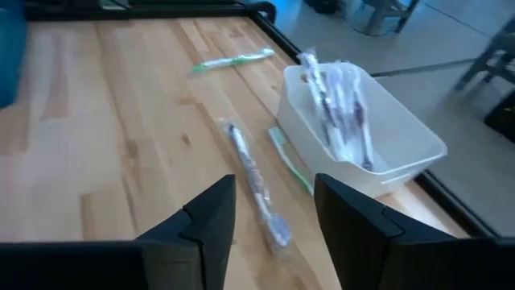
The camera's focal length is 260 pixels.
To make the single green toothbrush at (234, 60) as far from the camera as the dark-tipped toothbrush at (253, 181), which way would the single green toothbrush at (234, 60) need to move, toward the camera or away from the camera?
toward the camera
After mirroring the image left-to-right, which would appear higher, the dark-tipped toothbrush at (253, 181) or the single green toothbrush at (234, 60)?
the single green toothbrush
